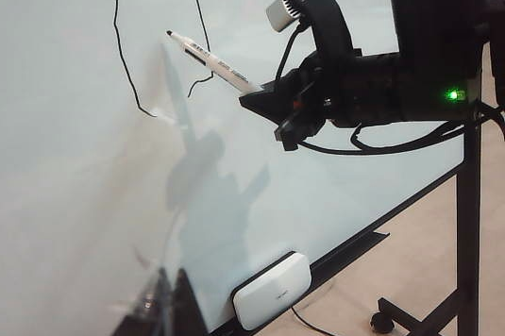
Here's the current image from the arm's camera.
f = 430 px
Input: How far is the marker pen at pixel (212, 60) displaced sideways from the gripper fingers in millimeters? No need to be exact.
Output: Right by 8 millimetres
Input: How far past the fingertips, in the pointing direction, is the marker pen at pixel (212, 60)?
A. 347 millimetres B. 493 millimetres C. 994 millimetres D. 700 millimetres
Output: A.
